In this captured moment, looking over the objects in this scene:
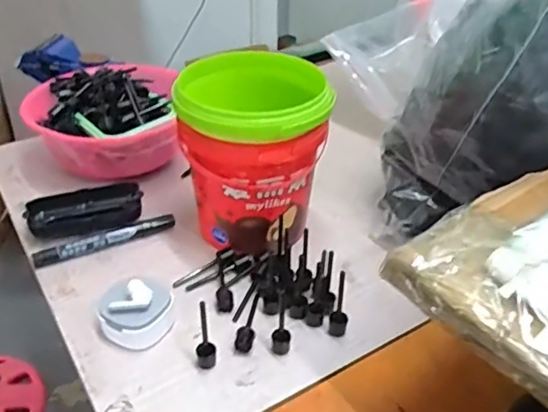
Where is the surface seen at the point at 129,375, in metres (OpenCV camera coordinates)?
(-0.109, 0.128, 0.416)

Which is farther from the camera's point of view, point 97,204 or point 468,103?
point 97,204

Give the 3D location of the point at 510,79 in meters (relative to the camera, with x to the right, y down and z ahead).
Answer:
(0.161, -0.086, 0.379)

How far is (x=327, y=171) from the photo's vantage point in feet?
2.461

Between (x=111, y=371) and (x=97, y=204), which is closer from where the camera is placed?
(x=111, y=371)

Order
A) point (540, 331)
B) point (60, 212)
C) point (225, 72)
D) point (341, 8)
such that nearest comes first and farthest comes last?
point (540, 331) < point (225, 72) < point (60, 212) < point (341, 8)

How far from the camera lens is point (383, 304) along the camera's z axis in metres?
0.480

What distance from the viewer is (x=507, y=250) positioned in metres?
0.308

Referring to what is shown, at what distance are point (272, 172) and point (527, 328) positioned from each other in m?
0.243

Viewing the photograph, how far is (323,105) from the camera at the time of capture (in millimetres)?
459

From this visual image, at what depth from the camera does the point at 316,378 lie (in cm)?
41.5

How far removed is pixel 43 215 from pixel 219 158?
8.38 inches

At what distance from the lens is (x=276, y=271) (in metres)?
0.486

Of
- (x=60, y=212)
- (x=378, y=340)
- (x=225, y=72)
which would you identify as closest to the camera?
(x=378, y=340)

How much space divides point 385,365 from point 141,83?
421 millimetres

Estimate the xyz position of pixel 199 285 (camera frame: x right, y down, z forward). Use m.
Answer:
(-0.067, 0.071, 0.494)

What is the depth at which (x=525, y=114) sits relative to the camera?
40.0cm

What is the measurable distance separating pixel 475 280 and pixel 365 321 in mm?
174

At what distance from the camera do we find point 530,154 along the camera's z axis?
16.70 inches

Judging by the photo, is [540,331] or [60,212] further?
[60,212]

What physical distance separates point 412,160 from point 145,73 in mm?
344

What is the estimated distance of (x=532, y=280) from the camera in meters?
0.283

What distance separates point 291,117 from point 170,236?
0.192 m
